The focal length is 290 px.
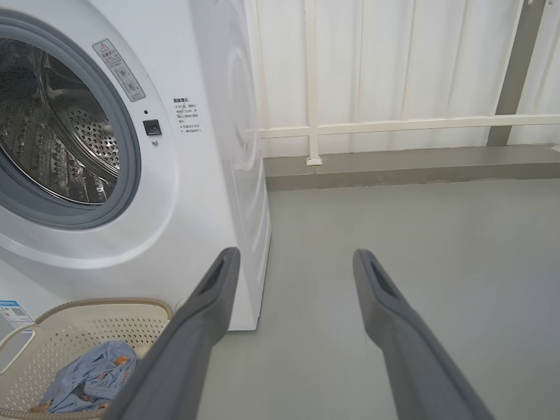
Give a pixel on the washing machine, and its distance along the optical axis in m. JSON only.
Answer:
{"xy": [195, 175], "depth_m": 0.423}

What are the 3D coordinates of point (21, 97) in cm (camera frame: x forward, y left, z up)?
(52.6, 48.0, 20.8)

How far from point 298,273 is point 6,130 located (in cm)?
67.4

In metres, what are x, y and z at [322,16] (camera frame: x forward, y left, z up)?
(1.025, -0.152, 0.696)

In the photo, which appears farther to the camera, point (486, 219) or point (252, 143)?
point (486, 219)

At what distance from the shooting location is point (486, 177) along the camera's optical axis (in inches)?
45.03

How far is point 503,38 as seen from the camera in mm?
1006

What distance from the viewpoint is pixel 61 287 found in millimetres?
561

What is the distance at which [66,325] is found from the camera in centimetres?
56.9

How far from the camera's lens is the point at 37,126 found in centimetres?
56.0

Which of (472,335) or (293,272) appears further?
(293,272)

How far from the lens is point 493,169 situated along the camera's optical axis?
3.685ft

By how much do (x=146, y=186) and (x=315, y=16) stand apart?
90.7 centimetres

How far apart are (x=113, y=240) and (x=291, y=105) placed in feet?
2.877

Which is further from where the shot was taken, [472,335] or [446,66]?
[446,66]

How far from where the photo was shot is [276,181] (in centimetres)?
117.4

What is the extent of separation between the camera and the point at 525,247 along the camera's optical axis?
76.9cm

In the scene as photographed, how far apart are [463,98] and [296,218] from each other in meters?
0.834
